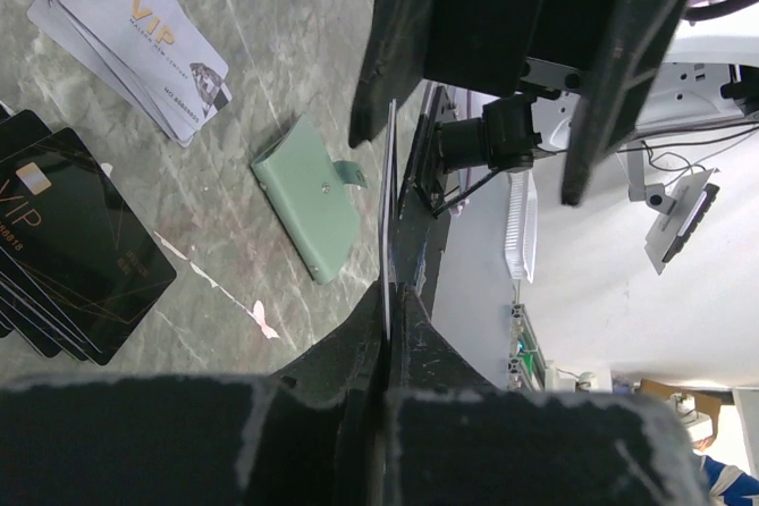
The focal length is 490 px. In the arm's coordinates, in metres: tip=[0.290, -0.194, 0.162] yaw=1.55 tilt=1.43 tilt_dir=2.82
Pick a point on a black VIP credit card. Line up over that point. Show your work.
Black VIP credit card: pixel (44, 205)
Spot straight below the gripper: (91, 324)
Error right in the image ≈ -0.031 m
Error up in the image ≈ 0.042 m
Image right, in the arm's axes = (cos(yaw), sin(yaw)) = (cos(1.55), sin(1.55)) = (0.021, 1.000)
Image up, in the arm's axes = (-sin(yaw), cos(yaw)) = (-1.000, 0.021)
Move = error right * image right + error up * image up = -0.031 * (0.021, 1.000) + 0.042 * (-1.000, 0.021) = (-0.043, -0.030) m
New position = tip + move = (0.290, -0.194) + (-0.043, -0.030) = (0.247, -0.224) m
Length of the move = sqrt((-0.043)^2 + (-0.030)^2) = 0.052 m
Lined up to begin with (within 0.02 m)? 0.052 >= 0.02, so no
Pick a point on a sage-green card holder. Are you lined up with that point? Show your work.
Sage-green card holder: pixel (302, 177)
Spot straight below the gripper: (91, 324)
Error right in the image ≈ 0.116 m
Error up in the image ≈ 0.122 m
Image right, in the arm's axes = (cos(yaw), sin(yaw)) = (cos(1.55), sin(1.55)) = (0.021, 1.000)
Image up, in the arm's axes = (-sin(yaw), cos(yaw)) = (-1.000, 0.021)
Move = error right * image right + error up * image up = 0.116 * (0.021, 1.000) + 0.122 * (-1.000, 0.021) = (-0.120, 0.119) m
New position = tip + move = (0.290, -0.194) + (-0.120, 0.119) = (0.170, -0.075) m
Length of the move = sqrt((-0.120)^2 + 0.119^2) = 0.169 m
Lined up (within 0.02 m)? 0.169 >= 0.02, so no
